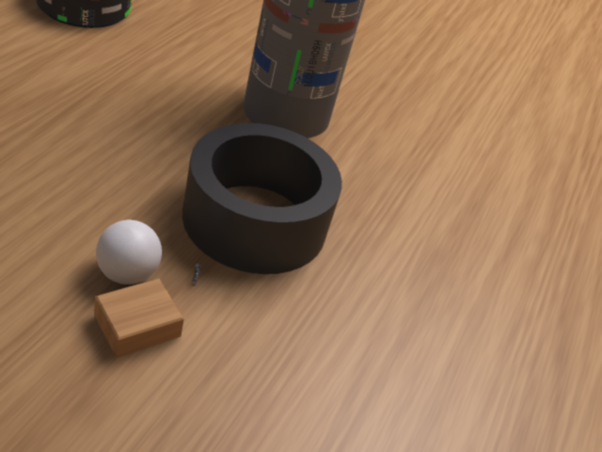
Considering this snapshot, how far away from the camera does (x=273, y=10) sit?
0.579 meters

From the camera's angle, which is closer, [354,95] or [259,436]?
[259,436]

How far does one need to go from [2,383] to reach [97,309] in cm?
6.6

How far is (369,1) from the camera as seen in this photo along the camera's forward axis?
0.861m

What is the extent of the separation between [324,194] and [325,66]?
130 mm

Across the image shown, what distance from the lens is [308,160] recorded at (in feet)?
1.800

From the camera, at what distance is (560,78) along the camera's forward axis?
82.3cm

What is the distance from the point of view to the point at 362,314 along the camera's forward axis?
0.510 m

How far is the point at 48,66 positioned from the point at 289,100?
0.204 metres

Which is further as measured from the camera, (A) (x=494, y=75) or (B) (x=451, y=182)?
(A) (x=494, y=75)

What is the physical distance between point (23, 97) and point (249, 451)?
344 mm

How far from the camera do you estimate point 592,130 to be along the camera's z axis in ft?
2.481

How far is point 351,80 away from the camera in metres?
0.728

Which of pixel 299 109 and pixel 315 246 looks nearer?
pixel 315 246

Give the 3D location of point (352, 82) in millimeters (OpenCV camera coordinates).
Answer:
(48, -134, 725)

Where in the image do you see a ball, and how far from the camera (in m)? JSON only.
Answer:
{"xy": [128, 251], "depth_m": 0.460}

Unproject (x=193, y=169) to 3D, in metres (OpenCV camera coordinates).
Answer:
(-0.070, -0.037, 0.506)

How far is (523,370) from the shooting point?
50.5 centimetres
